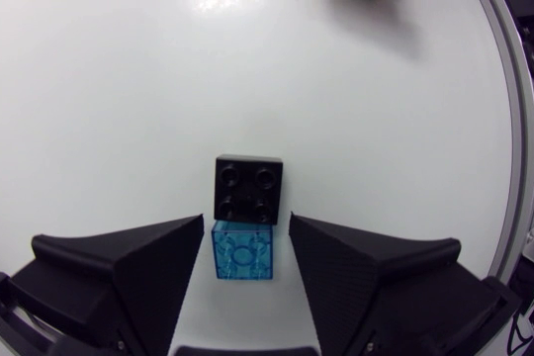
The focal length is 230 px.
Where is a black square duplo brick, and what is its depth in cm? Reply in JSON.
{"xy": [247, 173], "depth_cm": 12.2}
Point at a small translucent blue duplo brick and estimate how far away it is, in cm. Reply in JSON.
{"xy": [242, 246], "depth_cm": 10.6}
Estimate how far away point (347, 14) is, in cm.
10.5
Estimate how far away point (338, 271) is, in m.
0.066
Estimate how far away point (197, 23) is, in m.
0.114
